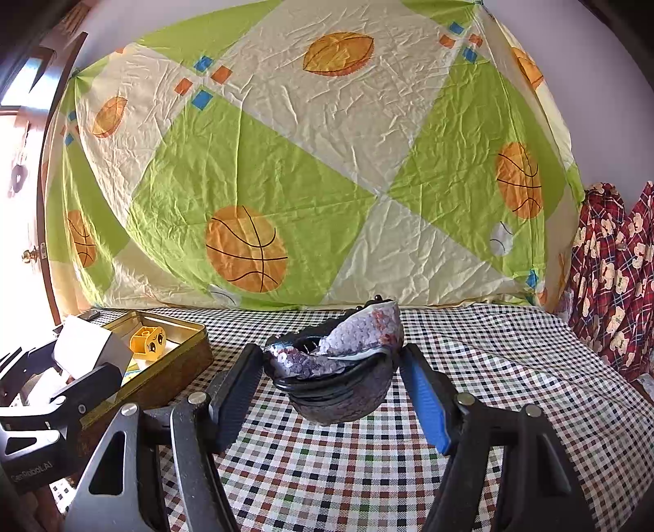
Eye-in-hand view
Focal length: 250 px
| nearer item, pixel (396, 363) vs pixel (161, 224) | pixel (396, 363) |
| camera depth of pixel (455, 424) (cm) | 6 |
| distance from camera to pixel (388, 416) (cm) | 21 |
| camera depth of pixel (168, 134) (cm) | 36 |
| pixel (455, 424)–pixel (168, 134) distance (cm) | 58 |
